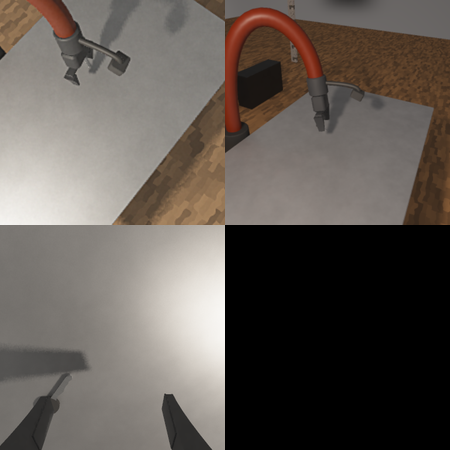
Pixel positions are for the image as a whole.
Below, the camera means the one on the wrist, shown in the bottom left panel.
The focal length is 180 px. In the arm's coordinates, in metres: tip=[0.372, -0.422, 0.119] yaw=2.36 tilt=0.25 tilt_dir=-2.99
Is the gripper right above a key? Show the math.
Key: pixel (59, 391)
Going straight down, the gripper lands at: (103, 371)
Error right in the image ~ -0.042 m
Error up in the image ~ -0.015 m
Image right, in the arm's axes = (cos(yaw), sin(yaw)) = (cos(2.36), sin(2.36)) = (-0.710, 0.704)
Image up, in the arm's axes = (-sin(yaw), cos(yaw)) = (-0.704, -0.710)
Move = error right * image right + error up * image up = -0.042 * (-0.710, 0.704) + (-0.015) * (-0.704, -0.710) = (0.040, -0.019) m
Target = tip + move = (0.372, -0.422) + (0.040, -0.019) = (0.412, -0.441) m
Length of the move = sqrt(0.040**2 + (-0.019)**2) = 0.044 m
Lined up (within 0.02 m)? 0.044 >= 0.02, so no
